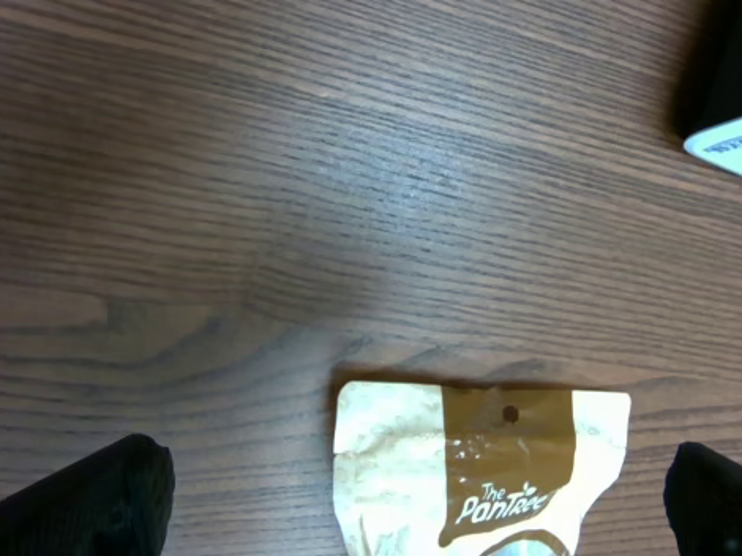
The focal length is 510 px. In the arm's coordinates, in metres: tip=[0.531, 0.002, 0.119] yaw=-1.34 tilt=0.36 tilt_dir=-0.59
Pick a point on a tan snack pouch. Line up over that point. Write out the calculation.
Tan snack pouch: at (475, 468)
Spot straight below the gripper: (329, 305)
Gap right in the image ≈ 0.053 m
Gap up in the image ≈ -0.063 m
Image right, in the arm's axes = (cos(yaw), sin(yaw)) = (cos(-1.34), sin(-1.34)) = (0.229, -0.973)
Image up, in the arm's axes = (-sin(yaw), cos(yaw)) = (0.973, 0.229)
Move = gap right × image right + gap up × image up = 0.053 × (0.229, -0.973) + (-0.063) × (0.973, 0.229) = (-0.049, -0.066) m
Goal = tip + move = (0.531, 0.002) + (-0.049, -0.066) = (0.482, -0.064) m
Distance to move = √((-0.049)² + (-0.066)²) = 0.082 m
Lined up already (within 0.02 m)? 0.082 ≥ 0.02, so no
